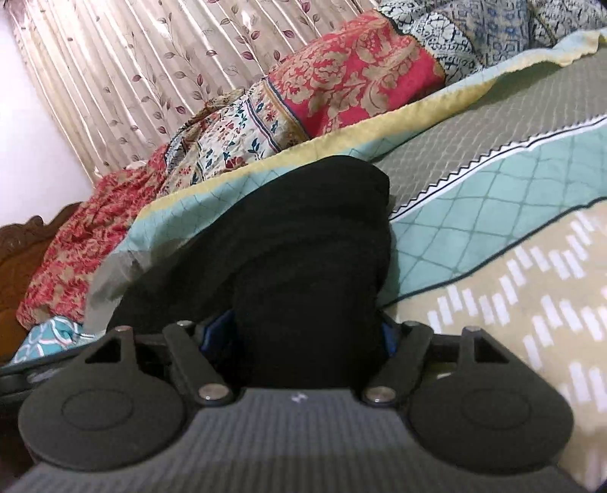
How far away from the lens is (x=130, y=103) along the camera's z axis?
1.08m

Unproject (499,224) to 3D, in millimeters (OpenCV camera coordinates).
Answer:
(121, -11, 139)

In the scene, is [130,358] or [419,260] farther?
[419,260]

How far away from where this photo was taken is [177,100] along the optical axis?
1066 mm

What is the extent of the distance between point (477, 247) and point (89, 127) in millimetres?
1715

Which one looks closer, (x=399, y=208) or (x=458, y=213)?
(x=458, y=213)

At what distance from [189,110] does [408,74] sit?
1.02 m

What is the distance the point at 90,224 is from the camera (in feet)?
2.64

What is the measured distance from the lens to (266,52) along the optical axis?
36.80 inches

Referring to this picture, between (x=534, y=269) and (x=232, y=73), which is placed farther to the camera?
(x=232, y=73)

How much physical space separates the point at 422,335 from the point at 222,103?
857 mm

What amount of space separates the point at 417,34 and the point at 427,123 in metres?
0.22

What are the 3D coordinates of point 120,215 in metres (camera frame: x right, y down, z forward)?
(-0.627, -0.097, 0.854)

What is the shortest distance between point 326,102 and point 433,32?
24.4 centimetres

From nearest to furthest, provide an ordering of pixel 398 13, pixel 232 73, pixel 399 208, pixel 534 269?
pixel 534 269 → pixel 399 208 → pixel 398 13 → pixel 232 73

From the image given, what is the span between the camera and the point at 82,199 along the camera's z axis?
1.14 meters

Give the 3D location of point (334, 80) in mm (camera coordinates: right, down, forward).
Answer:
(59, -268, 409)

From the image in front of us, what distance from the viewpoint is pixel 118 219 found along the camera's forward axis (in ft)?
2.77

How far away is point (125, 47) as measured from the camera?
921 mm

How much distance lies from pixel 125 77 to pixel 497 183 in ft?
4.93

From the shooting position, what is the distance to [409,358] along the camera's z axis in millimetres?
70

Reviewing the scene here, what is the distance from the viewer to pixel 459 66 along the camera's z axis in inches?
13.74

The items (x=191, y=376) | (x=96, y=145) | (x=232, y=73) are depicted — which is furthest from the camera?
(x=96, y=145)
